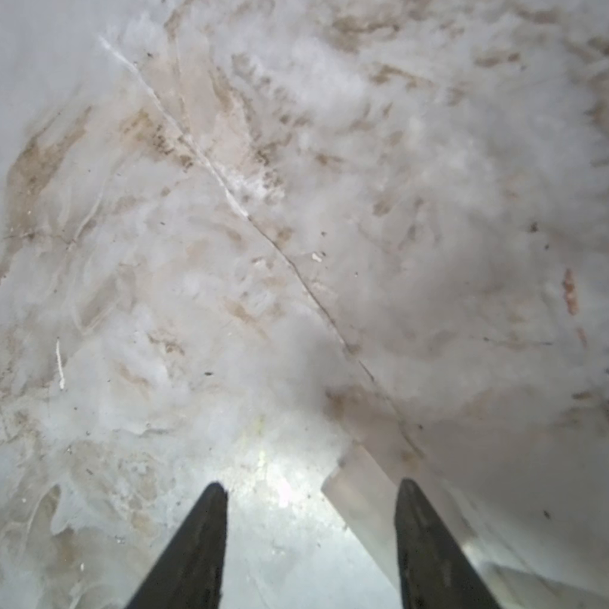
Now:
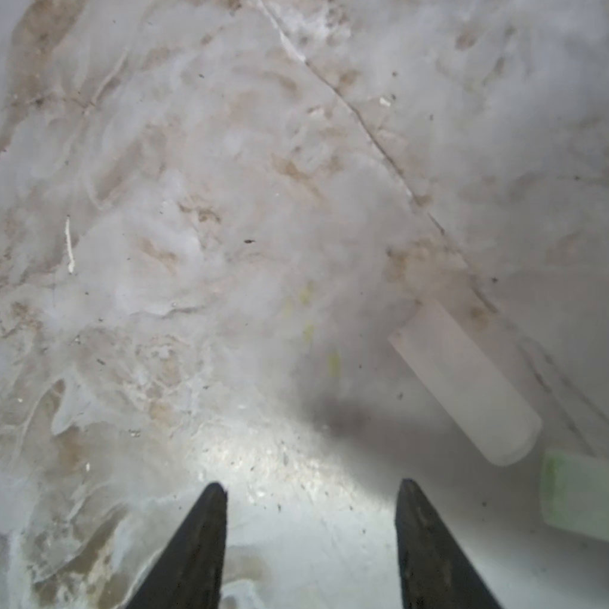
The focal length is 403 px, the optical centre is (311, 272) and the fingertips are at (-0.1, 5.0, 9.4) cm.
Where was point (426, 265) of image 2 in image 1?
[360, 409]
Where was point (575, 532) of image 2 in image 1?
out of view
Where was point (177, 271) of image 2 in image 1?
[150, 395]
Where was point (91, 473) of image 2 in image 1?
[85, 573]
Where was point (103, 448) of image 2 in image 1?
[94, 551]
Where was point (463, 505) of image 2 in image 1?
out of view
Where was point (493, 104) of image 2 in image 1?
[408, 266]
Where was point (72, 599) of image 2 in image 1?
out of view
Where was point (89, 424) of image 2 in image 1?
[81, 527]
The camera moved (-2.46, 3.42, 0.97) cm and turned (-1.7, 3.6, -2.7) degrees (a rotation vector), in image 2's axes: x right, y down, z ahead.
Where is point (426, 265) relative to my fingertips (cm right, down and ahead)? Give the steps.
Same point in image 1: (360, 409)
Lens distortion: small
Without the rotation = (360, 409) rotated by (1.7, -3.6, 2.7) degrees = (328, 397)
Parallax in y = 397 - 265 = 132 px
Pixels from centre = 397 - 272 = 125 px
Depth = (focal length · move down - pixels from centre · move ahead) / parallax = (403 · 3.42 - 125 · 0.97) / 132 = (1378.26 - 121.25) / 132 = 1257.01 / 132 = 9.5 cm
Right of the camera = (x - centre x) · depth / focal length = (426 - 311) · 9.5 / 403 = 2.7 cm
Down from the camera = (y - centre y) · depth / focal length = (265 - 272) · 9.5 / 403 = -0.2 cm
Offset = (right, down, depth) - fingertips = (2.7, -0.2, 9.5) - (-0.1, 5.0, 9.4) = (2.8, -5.2, 0.1) cm
If I closed now, would that point be between the fingertips? no
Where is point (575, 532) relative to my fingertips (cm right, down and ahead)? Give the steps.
Same point in image 1: out of view, so can't triangulate
Depth by eye ≈ 9.5 cm
Right of the camera ≈ 6.3 cm
Down from the camera ≈ 5.8 cm
Offset = (right, down, depth) - fingertips = (6.3, 5.8, 9.5) - (-0.1, 5.0, 9.4) = (6.4, 0.8, 0.1) cm
If I closed now, would that point be between the fingertips? no
